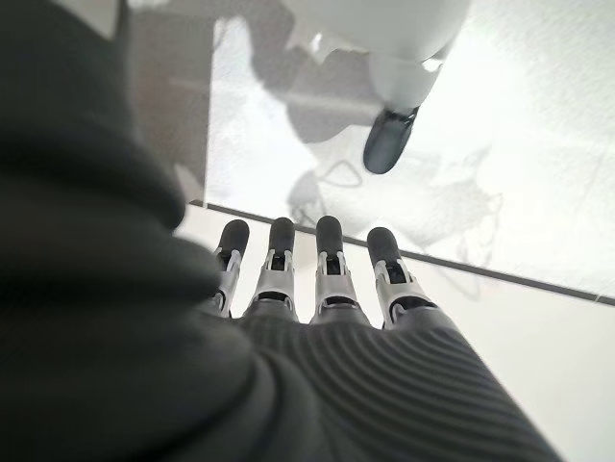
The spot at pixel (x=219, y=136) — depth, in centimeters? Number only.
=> 55.9
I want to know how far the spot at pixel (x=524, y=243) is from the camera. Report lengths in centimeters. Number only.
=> 47.3
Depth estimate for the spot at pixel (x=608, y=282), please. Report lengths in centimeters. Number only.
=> 44.9
